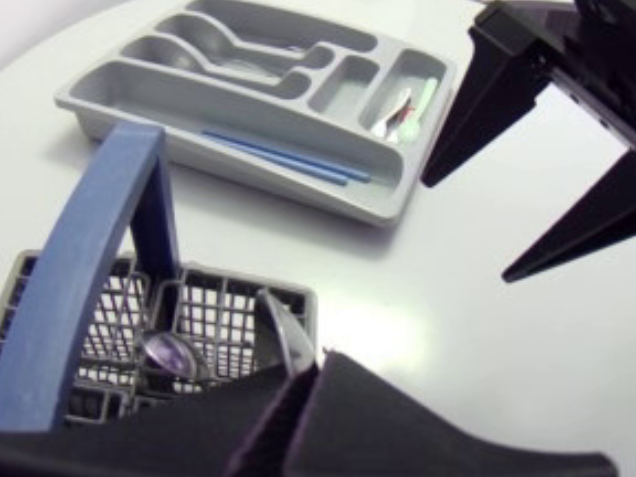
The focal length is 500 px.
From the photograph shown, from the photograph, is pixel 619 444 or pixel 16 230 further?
pixel 16 230

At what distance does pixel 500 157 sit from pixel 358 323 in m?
0.253

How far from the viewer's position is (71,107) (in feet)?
1.426

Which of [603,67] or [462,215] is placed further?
[462,215]

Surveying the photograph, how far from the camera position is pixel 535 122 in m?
0.538

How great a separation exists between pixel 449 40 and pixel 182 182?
1.467 feet

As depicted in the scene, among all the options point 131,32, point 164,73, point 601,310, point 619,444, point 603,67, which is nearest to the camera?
point 603,67

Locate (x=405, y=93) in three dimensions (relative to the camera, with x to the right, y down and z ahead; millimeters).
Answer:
(99, -165, 548)

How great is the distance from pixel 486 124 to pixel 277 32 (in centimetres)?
44.9

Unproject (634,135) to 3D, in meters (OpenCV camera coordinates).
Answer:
(0.138, -0.045, 0.184)

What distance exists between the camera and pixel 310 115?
17.56 inches

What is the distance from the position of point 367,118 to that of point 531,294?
229 millimetres

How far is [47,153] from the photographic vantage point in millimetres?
472

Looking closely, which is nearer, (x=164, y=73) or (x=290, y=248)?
(x=290, y=248)

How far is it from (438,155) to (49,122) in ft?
1.536

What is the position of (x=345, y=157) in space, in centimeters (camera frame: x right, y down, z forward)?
(2.5, -7.5, 45.9)

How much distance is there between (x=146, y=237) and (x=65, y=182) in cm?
29.0

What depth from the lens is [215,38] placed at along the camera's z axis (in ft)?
1.883

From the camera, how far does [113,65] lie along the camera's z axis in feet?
1.596

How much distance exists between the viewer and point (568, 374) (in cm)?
33.1

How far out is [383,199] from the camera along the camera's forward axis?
438 millimetres

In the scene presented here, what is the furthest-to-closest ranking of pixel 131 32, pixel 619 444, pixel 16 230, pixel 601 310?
1. pixel 131 32
2. pixel 16 230
3. pixel 601 310
4. pixel 619 444

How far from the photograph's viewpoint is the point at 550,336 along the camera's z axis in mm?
353
